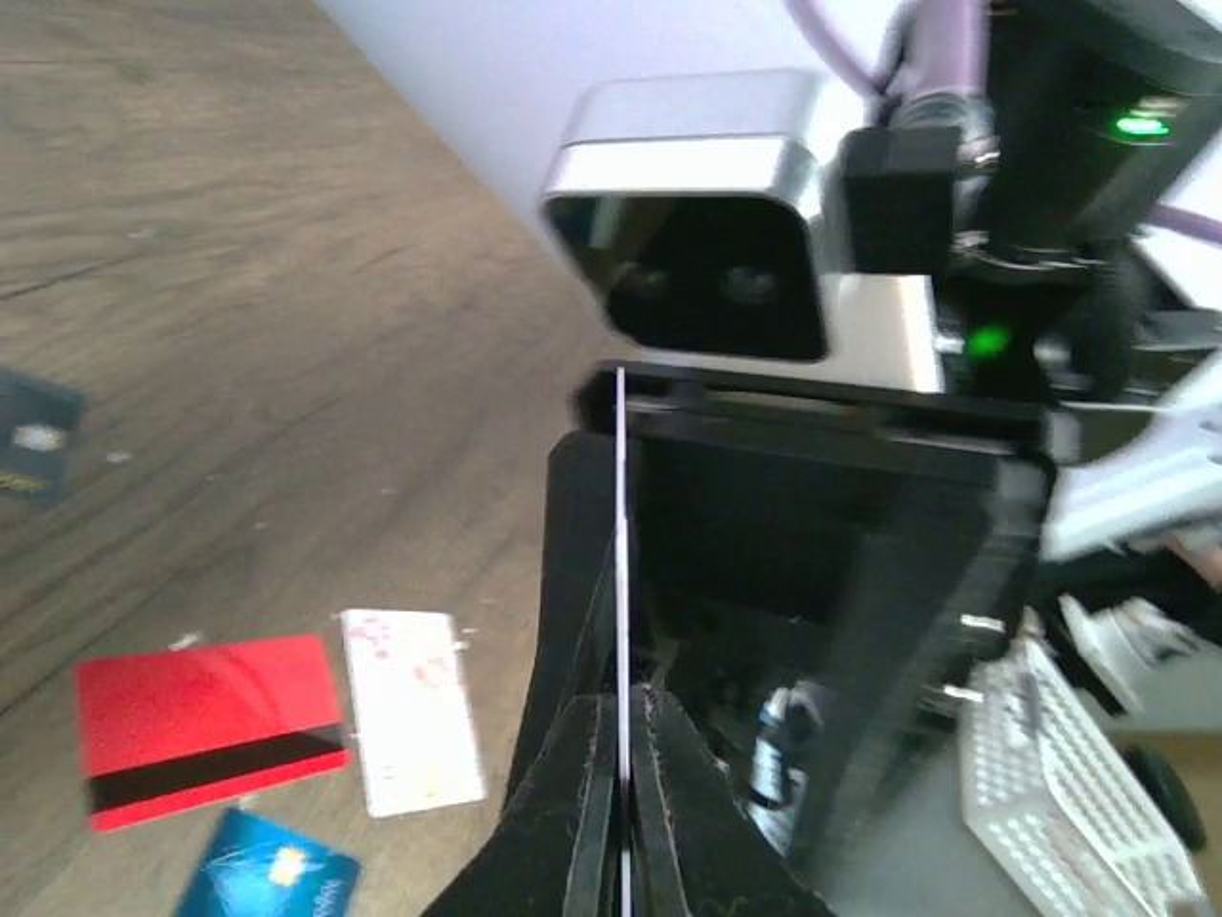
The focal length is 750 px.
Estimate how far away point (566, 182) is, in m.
0.11
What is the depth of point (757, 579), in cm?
16.1
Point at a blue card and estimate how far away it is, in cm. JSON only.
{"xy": [260, 870], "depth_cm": 24.4}
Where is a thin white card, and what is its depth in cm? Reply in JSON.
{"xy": [417, 744], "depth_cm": 31.1}
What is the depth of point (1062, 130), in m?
0.15
